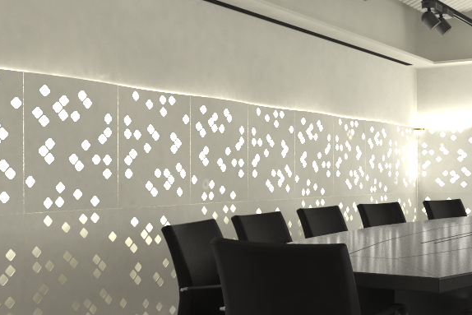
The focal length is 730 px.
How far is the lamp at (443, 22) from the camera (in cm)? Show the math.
Opposite edges: (439, 12), (444, 34)
Real size ≈ 15.4 cm
Size in pixels = √((444 − 439)² + (34 − 12)²) = 23 px
Distance = focal length × real size / size in pixels = 730 × 15.4 / 23 = 488.8 cm
